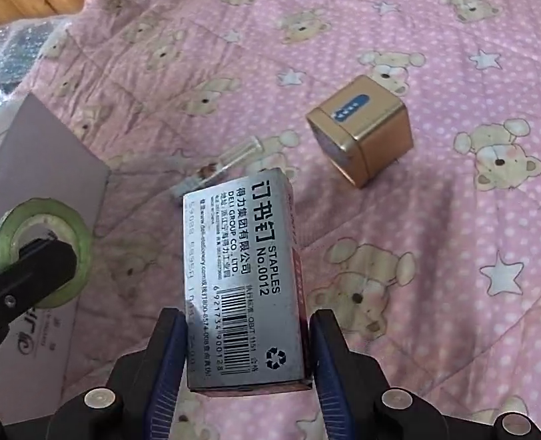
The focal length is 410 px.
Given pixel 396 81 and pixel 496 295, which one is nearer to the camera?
pixel 496 295

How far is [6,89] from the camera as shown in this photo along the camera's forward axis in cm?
67.3

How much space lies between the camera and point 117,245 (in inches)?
13.07

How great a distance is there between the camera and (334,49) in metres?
0.360

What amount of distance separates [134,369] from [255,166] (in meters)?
0.244

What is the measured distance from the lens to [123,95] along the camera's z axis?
1.505ft

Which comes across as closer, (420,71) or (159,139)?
(420,71)

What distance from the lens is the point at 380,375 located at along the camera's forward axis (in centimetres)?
9.1

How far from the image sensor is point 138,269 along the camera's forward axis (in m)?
0.307

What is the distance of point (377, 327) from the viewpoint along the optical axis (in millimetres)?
220

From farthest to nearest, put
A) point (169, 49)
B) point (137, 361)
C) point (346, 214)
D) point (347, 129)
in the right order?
point (169, 49) > point (346, 214) > point (347, 129) > point (137, 361)

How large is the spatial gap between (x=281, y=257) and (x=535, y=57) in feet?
0.972

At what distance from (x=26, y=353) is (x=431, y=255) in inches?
11.21

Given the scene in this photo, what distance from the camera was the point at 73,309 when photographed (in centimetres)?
31.0

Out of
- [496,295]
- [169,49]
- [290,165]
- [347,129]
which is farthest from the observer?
[169,49]

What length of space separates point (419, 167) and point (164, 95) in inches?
11.32

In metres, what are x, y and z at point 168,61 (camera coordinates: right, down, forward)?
(-0.120, -0.190, 0.455)

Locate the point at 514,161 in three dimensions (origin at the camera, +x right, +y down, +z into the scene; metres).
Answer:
(0.161, -0.037, 0.235)

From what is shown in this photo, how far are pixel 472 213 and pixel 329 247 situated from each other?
93 mm

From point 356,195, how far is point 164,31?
36.8 centimetres

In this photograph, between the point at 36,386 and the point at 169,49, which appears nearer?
the point at 36,386

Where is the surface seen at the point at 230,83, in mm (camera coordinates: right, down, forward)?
(-38, -134, 389)

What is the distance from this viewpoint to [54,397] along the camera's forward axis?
266mm
